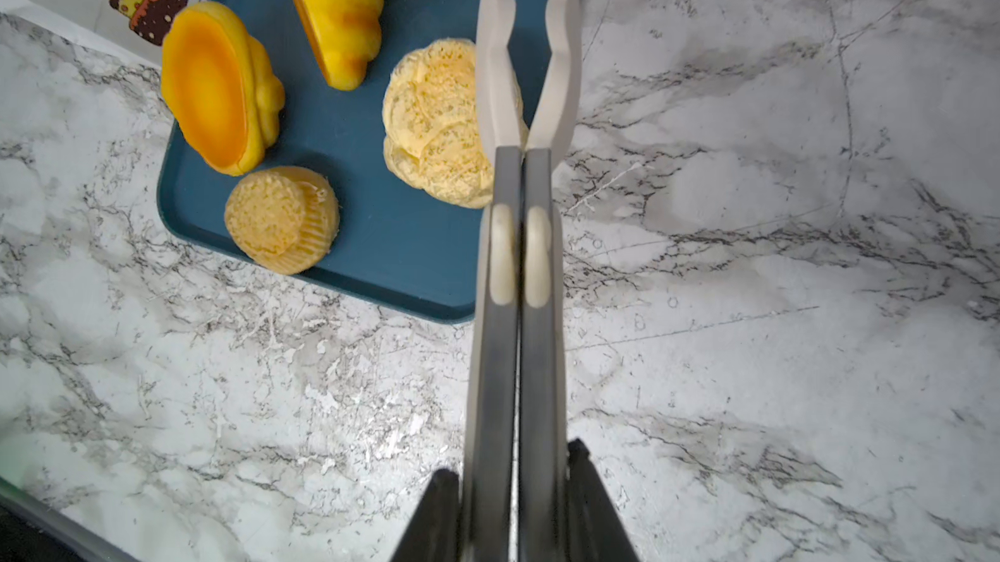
- If the image were rotated by two quarter turns, would the pale crumbly bun @ (280,215) sit on the right or left?
- Right
- Would it be wrong to say the pale crumbly bun @ (280,215) is in the right half of the picture?
- Yes
